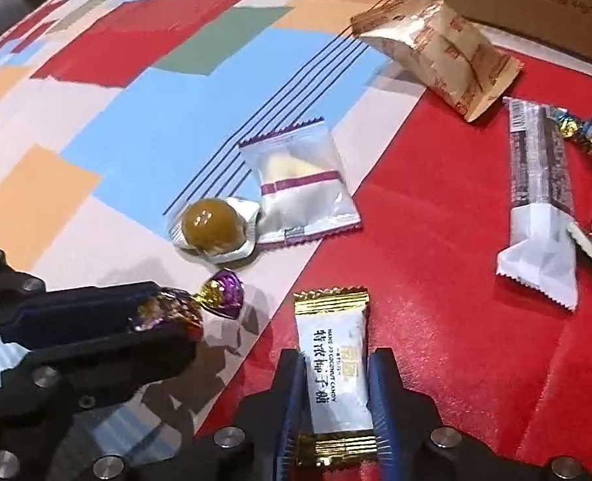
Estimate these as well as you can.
- range to the spot at pixel (123,270): 7.0 inches
- range to the spot at pixel (19,323): 4.1 inches
- range to the spot at pixel (527,206): 5.2 inches
- range to the spot at pixel (111,48): 13.8 inches
- range to the spot at pixel (272,206): 6.5 inches
- range to the spot at pixel (228,354): 5.6 inches
- the spot at pixel (451,419) depth value: 4.4 inches
